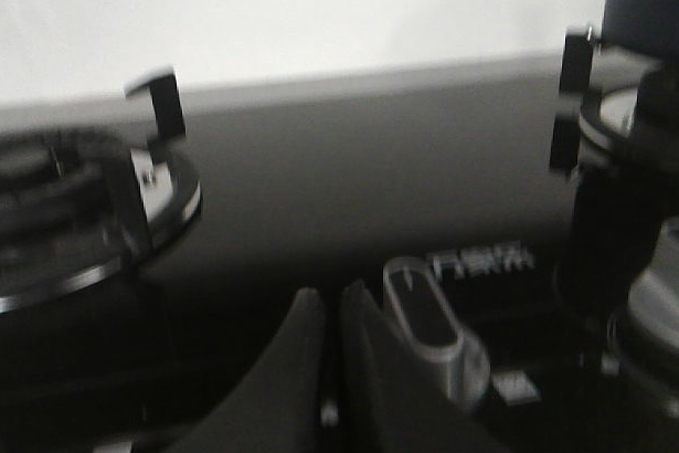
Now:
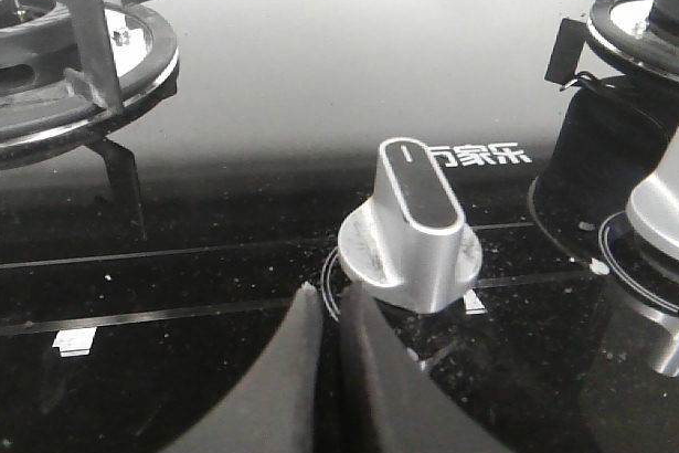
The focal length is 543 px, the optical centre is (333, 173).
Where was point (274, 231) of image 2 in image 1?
hidden
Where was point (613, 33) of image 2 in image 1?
[602, 126]
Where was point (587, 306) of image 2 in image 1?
[602, 407]
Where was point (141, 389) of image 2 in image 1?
out of view
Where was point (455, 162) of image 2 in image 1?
[462, 274]
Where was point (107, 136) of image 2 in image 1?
[140, 275]
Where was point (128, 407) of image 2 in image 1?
out of view
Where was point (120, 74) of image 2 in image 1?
[149, 216]
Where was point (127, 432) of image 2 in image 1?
out of view
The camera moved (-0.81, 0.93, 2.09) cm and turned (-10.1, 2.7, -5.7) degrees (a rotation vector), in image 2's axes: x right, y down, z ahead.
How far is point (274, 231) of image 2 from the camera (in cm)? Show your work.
Same point in image 1: hidden, so can't triangulate
Depth by eye ≈ 19.8 cm
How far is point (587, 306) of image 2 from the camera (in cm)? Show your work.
Same point in image 1: (602, 407)
Lens distortion: small
Corrected for the turn = (602, 407) rotated by (10.1, -2.7, 5.7) degrees = (538, 319)
Shift in x = 538 - 587 = -49 px
Pixels from centre = 538 - 333 = 205 px
Depth = (focal length × move right - pixels from centre × move ahead) / shift = (543 × (-0.81) - 205 × 2.09) / (-49) = (-439.83 - 428.45) / (-49) = -868.28 / (-49) = 17.7 cm
